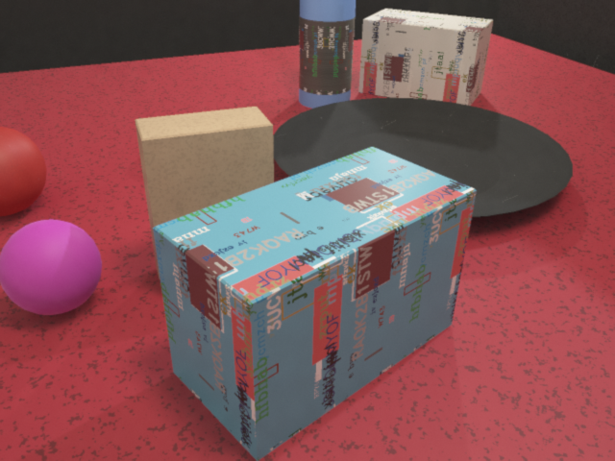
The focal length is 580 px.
> Next, the distance between the ball at (50, 267) and the spot at (5, 196).
Best guess: 11.9 centimeters.
> Next, the distance between the plate at (435, 144) and the box at (424, 56).
Best guess: 12.9 centimeters.
> Next, the distance between the spot at (556, 145) and the spot at (242, 82).
Best guess: 34.9 centimeters.
